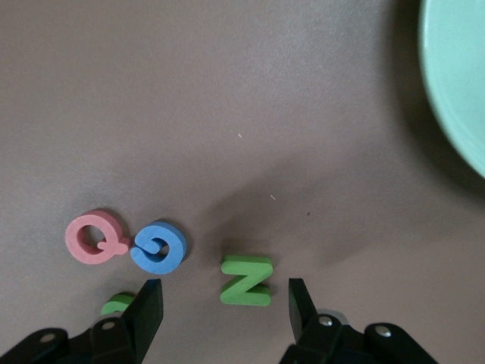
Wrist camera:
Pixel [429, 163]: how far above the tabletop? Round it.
0 centimetres
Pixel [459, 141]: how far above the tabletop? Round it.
3 centimetres
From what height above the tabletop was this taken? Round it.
17 centimetres
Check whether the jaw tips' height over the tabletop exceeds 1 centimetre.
yes
